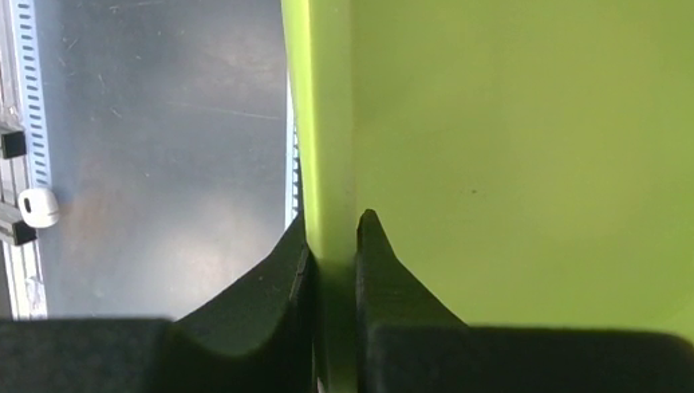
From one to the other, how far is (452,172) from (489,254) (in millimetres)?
39

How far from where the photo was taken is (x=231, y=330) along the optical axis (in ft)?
0.248

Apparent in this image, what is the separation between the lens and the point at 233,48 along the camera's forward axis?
469 mm

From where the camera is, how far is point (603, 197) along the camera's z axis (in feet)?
0.767

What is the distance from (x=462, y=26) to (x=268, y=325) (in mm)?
144

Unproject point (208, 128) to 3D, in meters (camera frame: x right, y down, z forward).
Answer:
(-0.122, -0.061, 0.511)

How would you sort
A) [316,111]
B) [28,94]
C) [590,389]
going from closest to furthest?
[590,389] → [316,111] → [28,94]

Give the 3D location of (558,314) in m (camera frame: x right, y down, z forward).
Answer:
(0.090, 0.050, 0.247)

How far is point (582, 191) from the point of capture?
9.01 inches

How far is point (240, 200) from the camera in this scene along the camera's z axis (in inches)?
20.31

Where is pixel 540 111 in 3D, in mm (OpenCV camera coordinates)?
(73, -32, 211)

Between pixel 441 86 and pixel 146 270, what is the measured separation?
1.644 feet

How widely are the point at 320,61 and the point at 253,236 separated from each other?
436mm

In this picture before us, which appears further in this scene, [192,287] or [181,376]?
[192,287]

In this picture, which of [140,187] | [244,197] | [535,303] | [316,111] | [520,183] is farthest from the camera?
[140,187]

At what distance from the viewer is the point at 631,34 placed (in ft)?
0.697

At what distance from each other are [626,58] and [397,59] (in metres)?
0.097

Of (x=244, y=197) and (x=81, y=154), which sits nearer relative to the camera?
(x=244, y=197)

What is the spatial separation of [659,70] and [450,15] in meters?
0.097

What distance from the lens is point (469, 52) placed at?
0.194 metres

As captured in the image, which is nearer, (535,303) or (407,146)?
(407,146)

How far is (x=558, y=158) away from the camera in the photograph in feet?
0.723

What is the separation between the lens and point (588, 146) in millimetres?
223
